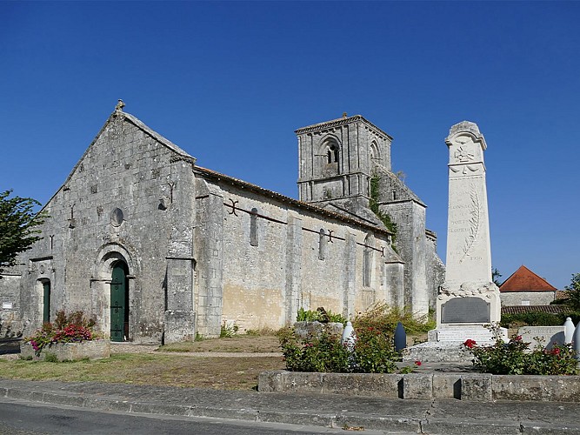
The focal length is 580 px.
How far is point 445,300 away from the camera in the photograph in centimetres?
1362

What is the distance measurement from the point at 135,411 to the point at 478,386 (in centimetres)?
488

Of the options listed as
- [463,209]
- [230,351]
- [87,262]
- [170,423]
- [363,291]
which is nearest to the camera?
[170,423]

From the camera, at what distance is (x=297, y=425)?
7211 mm

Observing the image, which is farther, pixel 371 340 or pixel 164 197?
pixel 164 197

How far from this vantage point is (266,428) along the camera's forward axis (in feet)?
23.2

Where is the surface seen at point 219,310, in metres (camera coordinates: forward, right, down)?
(20.28, -2.46, 3.24)

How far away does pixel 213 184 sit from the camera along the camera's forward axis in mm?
21297

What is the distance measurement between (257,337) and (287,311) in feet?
13.7

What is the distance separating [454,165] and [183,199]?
33.1ft

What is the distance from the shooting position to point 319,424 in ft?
23.4

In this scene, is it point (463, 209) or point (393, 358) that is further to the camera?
point (463, 209)

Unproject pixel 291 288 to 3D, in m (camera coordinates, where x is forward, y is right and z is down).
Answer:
(24.66, 0.07, 3.02)

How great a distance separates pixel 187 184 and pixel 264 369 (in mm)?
10517

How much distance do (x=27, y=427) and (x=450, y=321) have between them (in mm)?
9389

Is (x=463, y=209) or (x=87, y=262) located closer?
(x=463, y=209)

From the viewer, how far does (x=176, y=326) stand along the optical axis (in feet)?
62.3

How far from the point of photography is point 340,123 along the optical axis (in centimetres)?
3884

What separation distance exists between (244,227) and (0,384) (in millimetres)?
12333

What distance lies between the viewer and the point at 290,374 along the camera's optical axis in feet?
28.8

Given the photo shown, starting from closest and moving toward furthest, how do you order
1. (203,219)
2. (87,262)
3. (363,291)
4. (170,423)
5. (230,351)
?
(170,423)
(230,351)
(203,219)
(87,262)
(363,291)

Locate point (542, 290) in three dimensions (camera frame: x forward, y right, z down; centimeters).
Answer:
(5494, 2390, 688)

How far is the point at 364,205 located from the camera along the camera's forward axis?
36.4 m
